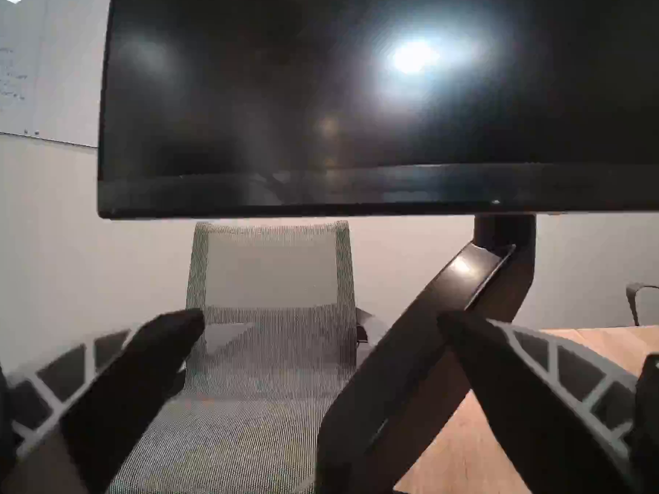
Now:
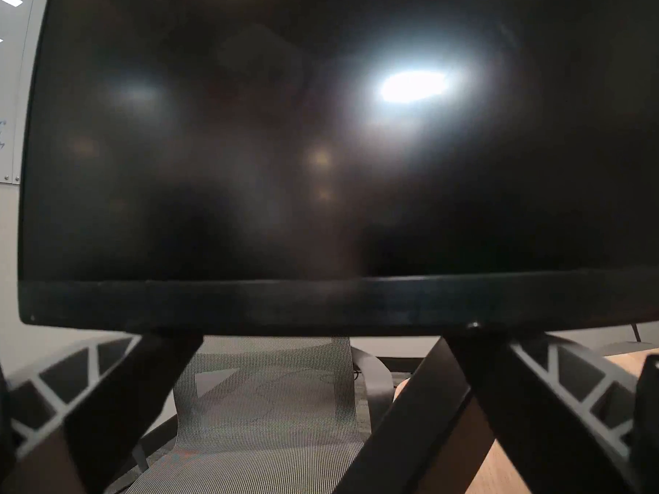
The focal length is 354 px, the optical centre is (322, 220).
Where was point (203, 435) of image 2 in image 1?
[210, 385]
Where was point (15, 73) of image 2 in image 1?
[37, 29]
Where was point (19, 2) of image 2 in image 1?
out of view
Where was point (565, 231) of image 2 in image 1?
[551, 115]
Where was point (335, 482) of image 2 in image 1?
hidden
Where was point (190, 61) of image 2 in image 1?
out of view
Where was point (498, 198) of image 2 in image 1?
moved
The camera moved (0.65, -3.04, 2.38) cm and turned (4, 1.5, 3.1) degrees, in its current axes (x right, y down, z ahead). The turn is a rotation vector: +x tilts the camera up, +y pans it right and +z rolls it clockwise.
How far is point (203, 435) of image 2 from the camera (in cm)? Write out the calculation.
In image 1: (210, 385)
Lens distortion: too large to triangulate
Depth by eye ≈ 83.6 cm
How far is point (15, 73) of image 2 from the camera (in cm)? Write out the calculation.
In image 1: (37, 29)
Lens distortion: too large to triangulate
Depth by eye ≈ 104.4 cm
